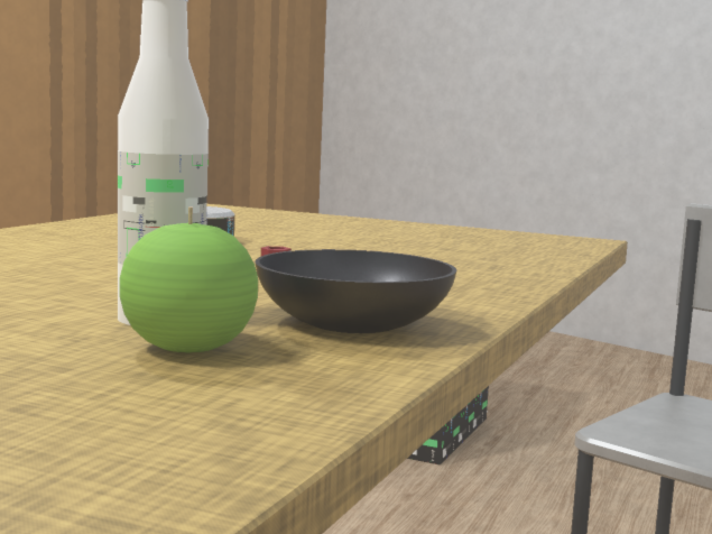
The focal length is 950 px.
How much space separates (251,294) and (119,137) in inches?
6.04

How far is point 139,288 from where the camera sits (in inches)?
21.17

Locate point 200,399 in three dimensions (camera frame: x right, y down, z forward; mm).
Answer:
(-79, 67, 480)

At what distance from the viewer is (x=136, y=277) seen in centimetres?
54.0

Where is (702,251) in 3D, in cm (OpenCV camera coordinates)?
(68.6, -3.0, 192.7)

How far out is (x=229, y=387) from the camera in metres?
0.504

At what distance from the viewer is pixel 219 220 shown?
39.58 inches

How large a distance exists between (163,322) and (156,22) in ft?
0.671

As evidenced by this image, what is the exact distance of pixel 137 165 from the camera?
24.18 inches

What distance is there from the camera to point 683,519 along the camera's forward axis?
250.3 cm

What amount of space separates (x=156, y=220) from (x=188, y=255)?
0.302 feet

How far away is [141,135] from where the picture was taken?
24.02 inches

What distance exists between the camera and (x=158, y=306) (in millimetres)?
534

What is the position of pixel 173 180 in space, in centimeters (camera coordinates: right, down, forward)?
(-11.9, -5.7, 61.6)

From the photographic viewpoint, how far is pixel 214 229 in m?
0.563

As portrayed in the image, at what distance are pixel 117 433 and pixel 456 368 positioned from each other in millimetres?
219

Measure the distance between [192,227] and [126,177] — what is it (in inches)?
3.54

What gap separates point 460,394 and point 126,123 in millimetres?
274
